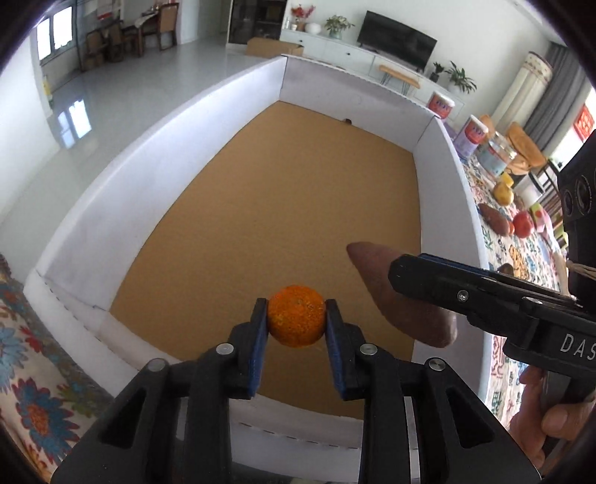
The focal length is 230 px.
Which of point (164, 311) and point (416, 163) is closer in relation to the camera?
point (164, 311)

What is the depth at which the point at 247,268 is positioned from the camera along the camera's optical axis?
208 millimetres

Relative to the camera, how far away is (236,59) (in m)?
1.964

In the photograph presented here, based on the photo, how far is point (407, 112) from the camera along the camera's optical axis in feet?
1.061

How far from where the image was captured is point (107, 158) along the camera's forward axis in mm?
974

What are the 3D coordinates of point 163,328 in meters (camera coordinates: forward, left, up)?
(0.164, 0.112, -0.070)

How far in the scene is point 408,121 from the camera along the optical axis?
0.337 m

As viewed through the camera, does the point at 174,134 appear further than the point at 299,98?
No

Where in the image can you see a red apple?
(523, 222)

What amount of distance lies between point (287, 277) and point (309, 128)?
10.36 inches

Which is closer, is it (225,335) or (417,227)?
(225,335)

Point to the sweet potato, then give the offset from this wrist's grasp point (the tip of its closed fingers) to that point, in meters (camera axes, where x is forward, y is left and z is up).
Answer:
(405, 311), offset (-0.033, -0.053, 0.004)

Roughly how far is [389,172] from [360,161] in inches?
1.99

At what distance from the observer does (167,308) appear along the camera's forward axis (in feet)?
0.570

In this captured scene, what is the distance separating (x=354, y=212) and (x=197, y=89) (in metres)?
1.972

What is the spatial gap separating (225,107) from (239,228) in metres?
0.153

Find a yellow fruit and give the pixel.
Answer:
(502,193)

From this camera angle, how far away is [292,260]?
8.70 inches

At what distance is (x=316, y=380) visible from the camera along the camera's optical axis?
0.169 m

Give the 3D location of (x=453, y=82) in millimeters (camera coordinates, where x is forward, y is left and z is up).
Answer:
(1672, -1848, 1920)

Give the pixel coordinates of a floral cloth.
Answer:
[26, 354]

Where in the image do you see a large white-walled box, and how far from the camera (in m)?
(149,157), 0.154 m
